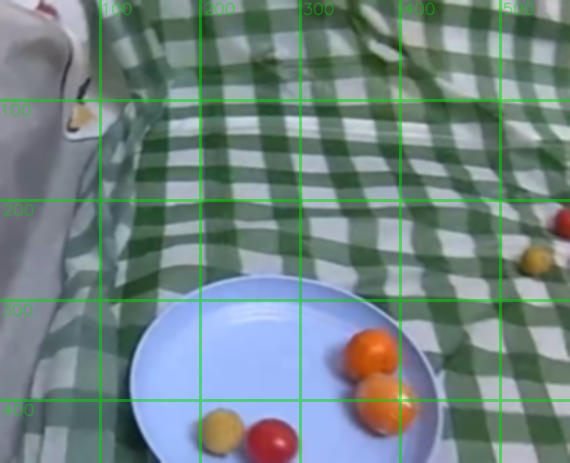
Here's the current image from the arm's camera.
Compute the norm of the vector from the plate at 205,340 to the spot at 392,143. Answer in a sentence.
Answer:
The direct distance between the plate at 205,340 and the spot at 392,143 works out to 345 millimeters.
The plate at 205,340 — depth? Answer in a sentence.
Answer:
The estimated depth of the plate at 205,340 from the camera is 433 millimeters.
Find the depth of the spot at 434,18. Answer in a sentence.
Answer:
The depth of the spot at 434,18 is 729 millimeters.
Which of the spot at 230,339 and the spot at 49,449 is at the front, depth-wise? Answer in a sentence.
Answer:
In this photo, of the spot at 230,339 and the spot at 49,449, the one closer to the camera is the spot at 49,449.
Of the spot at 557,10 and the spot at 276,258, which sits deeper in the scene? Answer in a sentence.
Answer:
Comparing how far the spot at 557,10 and the spot at 276,258 are from the camera, the farther is the spot at 557,10.
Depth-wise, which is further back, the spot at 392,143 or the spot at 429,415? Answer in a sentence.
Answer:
Looking at the spot at 392,143 and the spot at 429,415, the one further back is the spot at 392,143.
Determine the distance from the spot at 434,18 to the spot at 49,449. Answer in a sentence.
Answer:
A string stretched from the spot at 434,18 to the spot at 49,449 would measure 628 millimeters.
